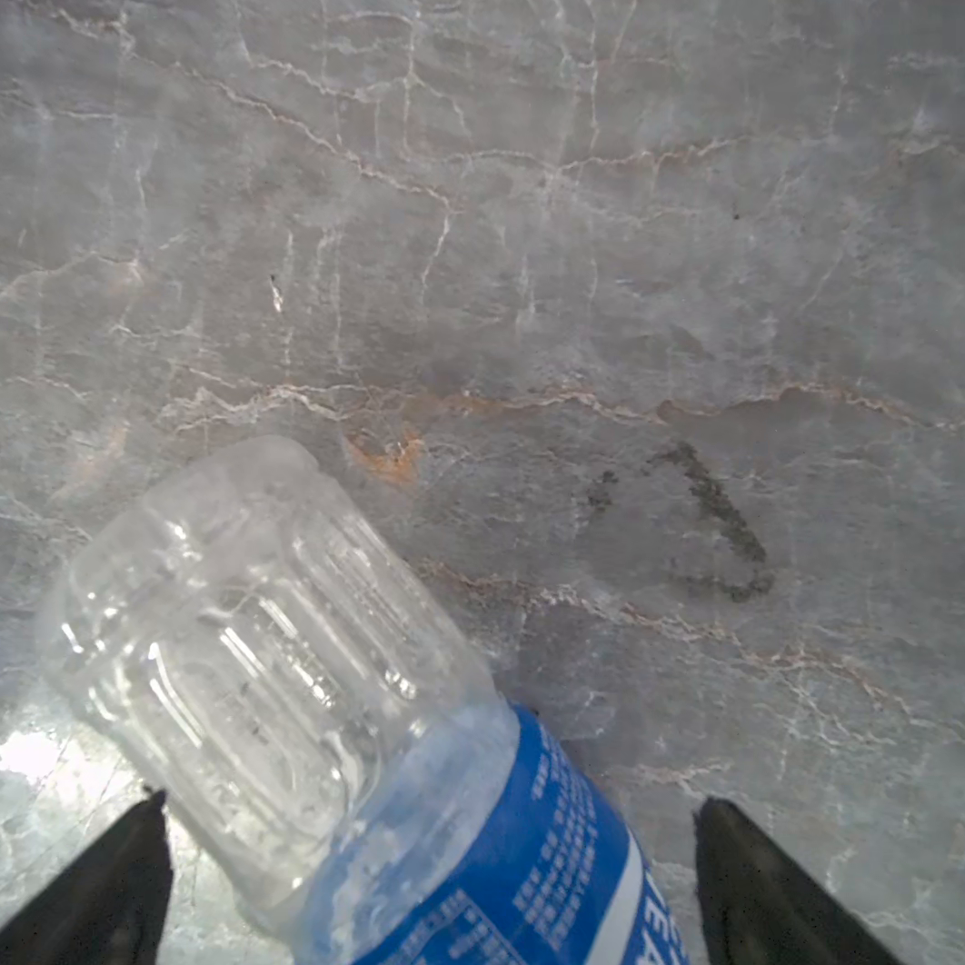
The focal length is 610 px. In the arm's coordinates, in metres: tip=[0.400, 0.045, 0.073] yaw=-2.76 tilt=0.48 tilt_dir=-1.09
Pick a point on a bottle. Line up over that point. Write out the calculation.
Bottle: at (415, 841)
Spot straight below the gripper: (422, 830)
Error right in the picture ~ -0.001 m
Error up in the picture ~ -0.002 m
Picture right, in the arm's axes = (cos(yaw), sin(yaw)) = (cos(-2.76), sin(-2.76)) = (-0.928, -0.372)
Picture up, in the arm's axes = (-sin(yaw), cos(yaw)) = (0.372, -0.928)
Move = error right * picture right + error up * picture up = -0.001 * (-0.928, -0.372) + (-0.002) * (0.372, -0.928) = (0.000, 0.002) m
New position = tip + move = (0.400, 0.045) + (0.000, 0.002) = (0.400, 0.047) m
Length of the move = sqrt(0.000**2 + 0.002**2) = 0.002 m
Lined up already (within 0.02 m)? 0.002 < 0.02, so yes
